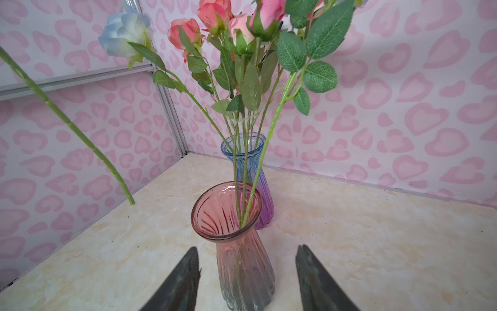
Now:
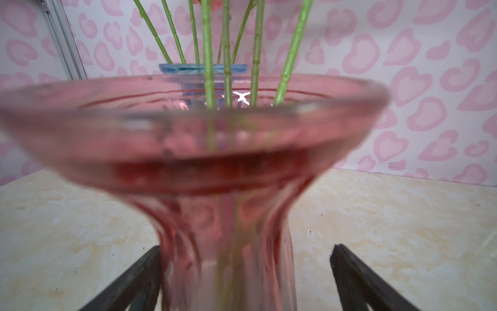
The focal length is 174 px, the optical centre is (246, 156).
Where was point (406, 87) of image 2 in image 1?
[421, 120]
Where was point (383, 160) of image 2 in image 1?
[403, 179]
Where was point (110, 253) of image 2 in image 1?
hidden
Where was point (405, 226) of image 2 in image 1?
[390, 240]
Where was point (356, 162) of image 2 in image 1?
[377, 177]
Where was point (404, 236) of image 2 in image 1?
[384, 247]
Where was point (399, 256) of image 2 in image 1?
[371, 259]
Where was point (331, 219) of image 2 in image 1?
[331, 227]
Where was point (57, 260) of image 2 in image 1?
[179, 230]
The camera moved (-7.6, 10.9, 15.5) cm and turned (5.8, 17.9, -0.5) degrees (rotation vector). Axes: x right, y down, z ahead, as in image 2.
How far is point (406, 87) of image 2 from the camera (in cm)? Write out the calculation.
Same point in image 1: (421, 120)
Lens distortion: small
Corrected for the turn = (421, 120) rotated by (-5.8, -17.9, 0.5) degrees = (334, 145)
Disparity in x = 334 - 406 = -72 px
Pixels from centre = 334 - 246 = 88 px
Depth = (focal length · move right - pixels from centre · move ahead) / disparity = (174 · (-7.6) - 88 · 15.5) / (-72) = (-1322.4 - 1364) / (-72) = -2686.4 / (-72) = 37.3 cm
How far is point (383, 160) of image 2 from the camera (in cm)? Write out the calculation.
Same point in image 1: (403, 179)
Lens distortion: small
Corrected for the turn = (403, 179) rotated by (-5.8, -17.9, 0.5) degrees = (325, 192)
Disparity in x = 325 - 383 = -58 px
Pixels from centre = 325 - 246 = 79 px
Depth = (focal length · move right - pixels from centre · move ahead) / disparity = (174 · (-7.6) - 79 · 15.5) / (-58) = (-1322.4 - 1224.5) / (-58) = -2546.9 / (-58) = 43.9 cm
